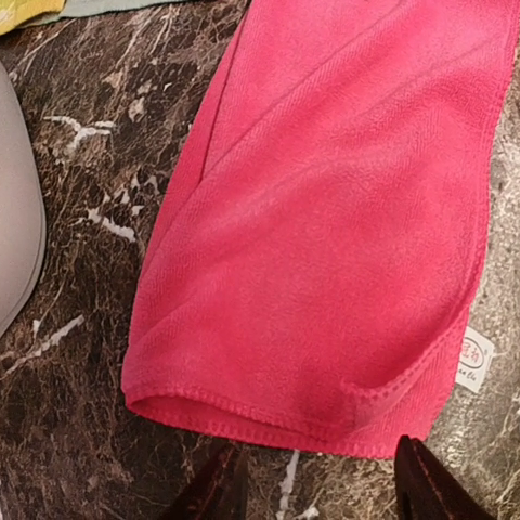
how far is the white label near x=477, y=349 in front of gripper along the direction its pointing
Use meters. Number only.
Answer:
0.066
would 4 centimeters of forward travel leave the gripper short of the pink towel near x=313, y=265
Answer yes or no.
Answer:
Yes.
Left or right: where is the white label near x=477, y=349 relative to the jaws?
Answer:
right
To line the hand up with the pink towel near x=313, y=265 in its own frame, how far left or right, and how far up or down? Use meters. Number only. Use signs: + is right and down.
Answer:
(-0.002, -0.022)
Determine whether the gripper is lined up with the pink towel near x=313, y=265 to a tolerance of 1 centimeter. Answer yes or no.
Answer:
No.
